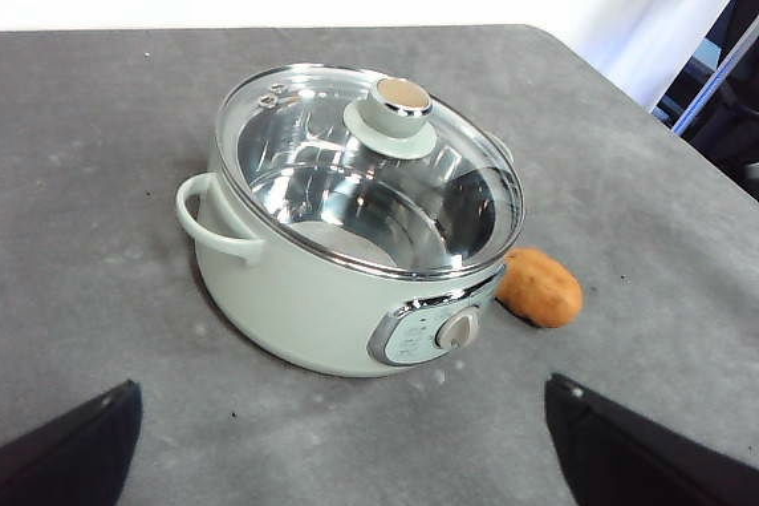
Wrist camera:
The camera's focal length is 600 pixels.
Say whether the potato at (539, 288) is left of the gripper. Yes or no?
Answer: No.
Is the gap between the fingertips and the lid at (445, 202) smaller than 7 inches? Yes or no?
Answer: No.
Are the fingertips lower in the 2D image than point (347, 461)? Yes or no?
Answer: No.
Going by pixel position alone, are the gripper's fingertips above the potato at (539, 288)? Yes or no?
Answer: No.
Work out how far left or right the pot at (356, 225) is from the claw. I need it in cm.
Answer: For the pot at (356, 225): 1.1 centimetres to the right.
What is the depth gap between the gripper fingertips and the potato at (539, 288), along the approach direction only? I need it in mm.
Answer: Approx. 391 millimetres.
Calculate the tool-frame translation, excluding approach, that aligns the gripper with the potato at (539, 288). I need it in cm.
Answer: The in-plane displacement from the gripper axis to the potato at (539, 288) amounts to 17.6 centimetres to the right and 13.0 centimetres down.
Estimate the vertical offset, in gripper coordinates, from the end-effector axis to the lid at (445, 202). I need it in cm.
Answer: The up/down offset of the lid at (445, 202) from the tool axis, in gripper coordinates, is 5.5 centimetres down.
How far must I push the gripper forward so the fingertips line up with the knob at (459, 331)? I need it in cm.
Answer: Something like 26.8 centimetres.
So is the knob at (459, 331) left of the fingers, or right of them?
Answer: Should be right.
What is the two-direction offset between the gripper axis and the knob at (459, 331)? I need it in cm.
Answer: To center the knob at (459, 331) on the tool axis, the gripper moves 8.1 centimetres to the right and 11.3 centimetres down.
